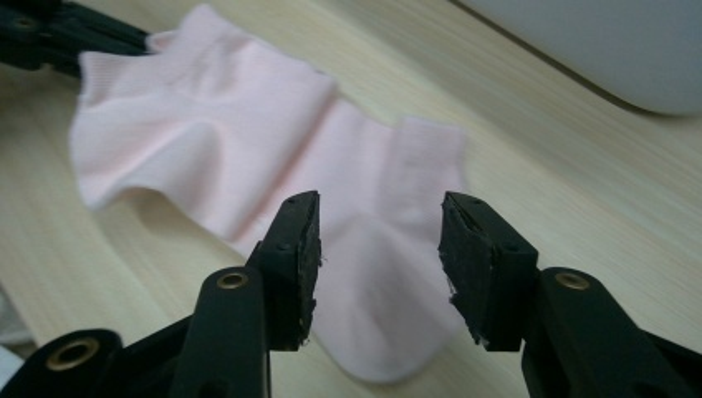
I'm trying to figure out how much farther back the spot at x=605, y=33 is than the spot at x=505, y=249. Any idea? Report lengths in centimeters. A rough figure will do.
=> 6 cm.
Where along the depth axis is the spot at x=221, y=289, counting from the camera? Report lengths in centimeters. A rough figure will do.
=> 7 cm.
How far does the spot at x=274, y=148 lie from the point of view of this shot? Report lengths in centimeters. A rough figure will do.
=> 15 cm.
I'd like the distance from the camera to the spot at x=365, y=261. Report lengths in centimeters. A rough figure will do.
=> 14 cm.
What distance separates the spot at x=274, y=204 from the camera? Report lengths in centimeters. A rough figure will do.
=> 15 cm.
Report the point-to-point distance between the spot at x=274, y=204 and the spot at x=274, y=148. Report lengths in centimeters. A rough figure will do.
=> 2 cm.
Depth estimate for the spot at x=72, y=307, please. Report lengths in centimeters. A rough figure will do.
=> 14 cm.
